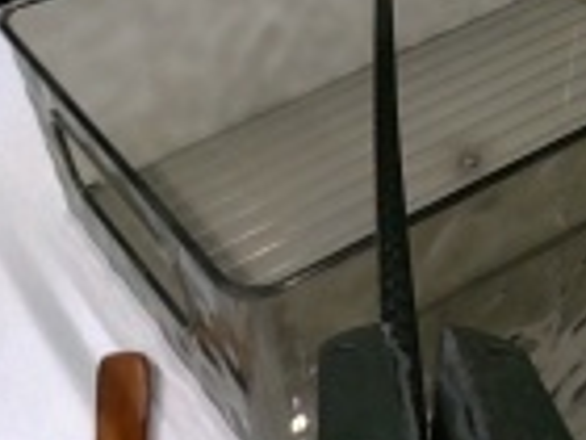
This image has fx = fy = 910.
the surface at (56, 115) range from camera: 0.270 metres
the surface at (14, 349) depth estimate: 0.289 metres
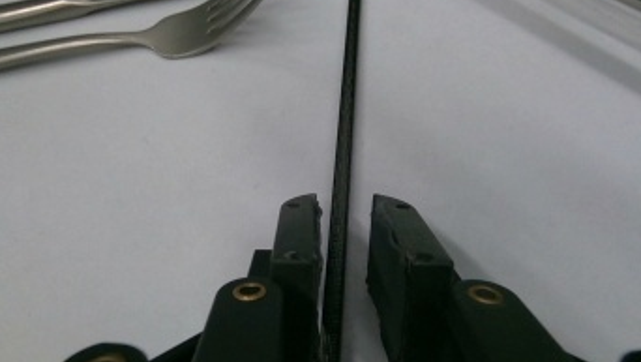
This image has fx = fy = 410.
the black chopstick seen at (340, 160) range from camera: 0.128 metres
the surface at (593, 327) depth estimate: 0.102 metres
